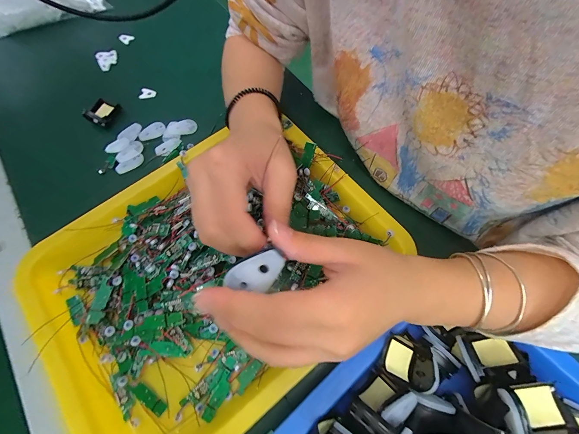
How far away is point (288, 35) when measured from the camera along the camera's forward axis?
276 millimetres

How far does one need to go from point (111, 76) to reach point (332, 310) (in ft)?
1.669

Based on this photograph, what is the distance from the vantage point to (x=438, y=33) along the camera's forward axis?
0.178 m

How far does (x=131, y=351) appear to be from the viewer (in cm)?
26.8

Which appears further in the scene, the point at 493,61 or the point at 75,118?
the point at 75,118

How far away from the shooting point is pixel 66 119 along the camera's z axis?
60.5 centimetres

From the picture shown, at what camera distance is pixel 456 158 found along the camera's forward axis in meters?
0.220

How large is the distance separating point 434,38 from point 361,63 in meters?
0.061

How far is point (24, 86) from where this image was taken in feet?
1.964

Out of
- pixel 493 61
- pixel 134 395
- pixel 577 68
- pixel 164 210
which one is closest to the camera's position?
pixel 577 68

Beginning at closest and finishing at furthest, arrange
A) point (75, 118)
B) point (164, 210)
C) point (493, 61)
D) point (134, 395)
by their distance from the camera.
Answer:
point (493, 61) < point (134, 395) < point (164, 210) < point (75, 118)

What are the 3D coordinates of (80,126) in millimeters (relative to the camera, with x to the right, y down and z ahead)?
(-484, -210, 653)

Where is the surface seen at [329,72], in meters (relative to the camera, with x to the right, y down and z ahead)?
(0.043, -0.159, 0.305)

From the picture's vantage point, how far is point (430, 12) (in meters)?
0.173

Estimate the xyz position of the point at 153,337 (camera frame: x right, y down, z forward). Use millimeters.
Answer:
(-129, 114, 267)

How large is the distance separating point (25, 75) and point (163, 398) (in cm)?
69.6

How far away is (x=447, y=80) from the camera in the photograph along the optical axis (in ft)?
0.633

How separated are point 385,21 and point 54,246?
0.367 metres

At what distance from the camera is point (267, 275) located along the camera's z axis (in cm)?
15.3

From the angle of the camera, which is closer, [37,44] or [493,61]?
[493,61]

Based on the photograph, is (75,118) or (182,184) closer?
(182,184)

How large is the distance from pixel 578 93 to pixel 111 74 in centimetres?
55.6

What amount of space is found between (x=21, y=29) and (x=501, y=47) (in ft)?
2.404
